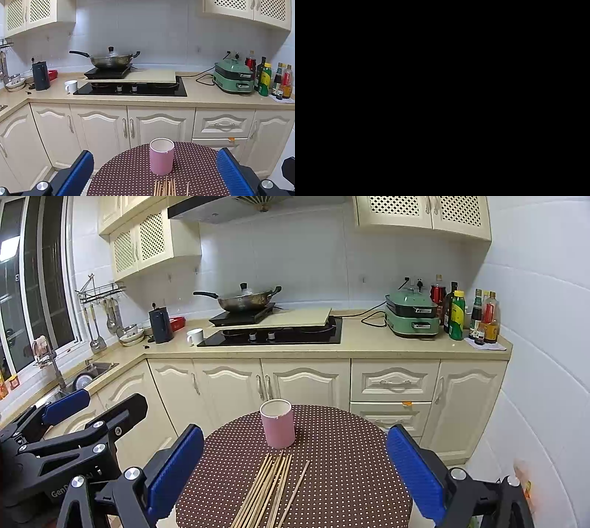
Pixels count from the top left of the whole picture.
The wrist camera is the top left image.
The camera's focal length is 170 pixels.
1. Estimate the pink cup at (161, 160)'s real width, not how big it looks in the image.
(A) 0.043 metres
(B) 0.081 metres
(B) 0.081 metres
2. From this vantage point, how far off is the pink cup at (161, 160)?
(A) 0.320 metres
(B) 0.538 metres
(B) 0.538 metres
